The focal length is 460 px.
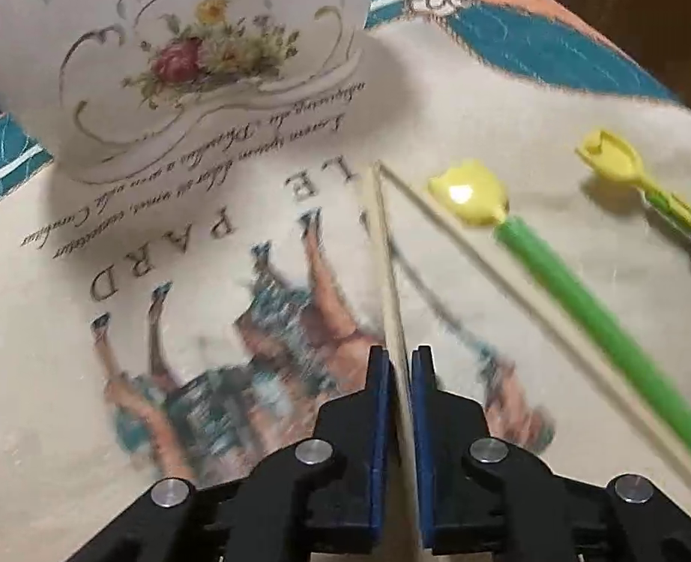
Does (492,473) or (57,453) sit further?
(57,453)

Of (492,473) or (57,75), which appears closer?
(492,473)

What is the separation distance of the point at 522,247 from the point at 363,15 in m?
0.12

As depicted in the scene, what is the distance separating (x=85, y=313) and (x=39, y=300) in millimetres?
27

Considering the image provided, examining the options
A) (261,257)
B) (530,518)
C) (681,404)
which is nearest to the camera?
(530,518)

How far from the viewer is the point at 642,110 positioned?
0.17 metres

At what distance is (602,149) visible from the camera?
14.6cm

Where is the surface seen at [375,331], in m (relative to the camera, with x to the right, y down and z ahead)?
(0.009, 0.015, 0.137)

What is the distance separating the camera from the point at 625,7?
399 millimetres

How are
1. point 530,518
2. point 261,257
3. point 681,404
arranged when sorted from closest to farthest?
1. point 530,518
2. point 681,404
3. point 261,257

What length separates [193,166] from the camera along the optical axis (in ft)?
0.59

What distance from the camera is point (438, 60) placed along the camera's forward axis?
0.20 meters

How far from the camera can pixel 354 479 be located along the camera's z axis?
0.257ft

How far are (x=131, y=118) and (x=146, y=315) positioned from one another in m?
0.07

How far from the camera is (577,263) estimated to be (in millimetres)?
141

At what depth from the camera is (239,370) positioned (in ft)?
0.44

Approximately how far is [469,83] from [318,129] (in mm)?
73

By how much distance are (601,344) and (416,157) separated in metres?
0.10

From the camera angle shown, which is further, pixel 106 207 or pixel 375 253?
pixel 106 207

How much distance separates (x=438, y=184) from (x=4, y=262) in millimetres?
189

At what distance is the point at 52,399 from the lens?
0.13m

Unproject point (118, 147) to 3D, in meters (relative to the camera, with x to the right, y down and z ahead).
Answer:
(-0.094, -0.052, 0.167)

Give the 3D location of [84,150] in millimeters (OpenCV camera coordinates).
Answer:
(-107, -50, 160)
